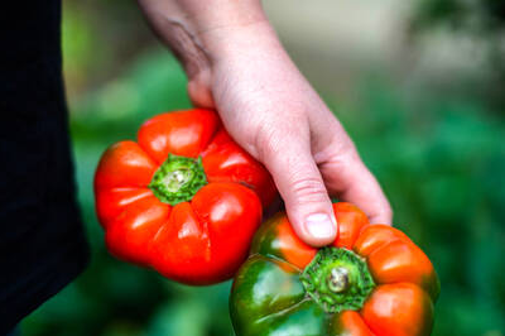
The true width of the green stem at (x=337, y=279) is 3.0 centimetres.
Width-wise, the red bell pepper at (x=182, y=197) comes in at 8.5 centimetres.
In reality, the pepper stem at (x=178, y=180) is 2.8 centimetres wide.
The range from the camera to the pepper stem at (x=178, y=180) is 42.3 centimetres.
